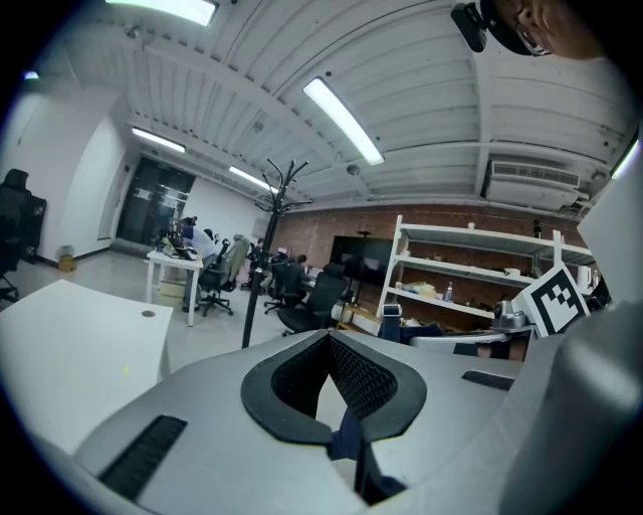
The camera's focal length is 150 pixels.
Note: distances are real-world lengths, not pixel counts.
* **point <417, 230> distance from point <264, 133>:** 2.80 m.
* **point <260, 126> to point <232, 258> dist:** 2.07 m.
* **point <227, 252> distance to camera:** 2.08 m.
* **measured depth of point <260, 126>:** 1.81 m.
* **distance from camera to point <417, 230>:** 1.85 m.
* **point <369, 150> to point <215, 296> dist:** 2.93 m.
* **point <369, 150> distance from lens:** 1.52 m.
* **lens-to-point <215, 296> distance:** 2.02 m.
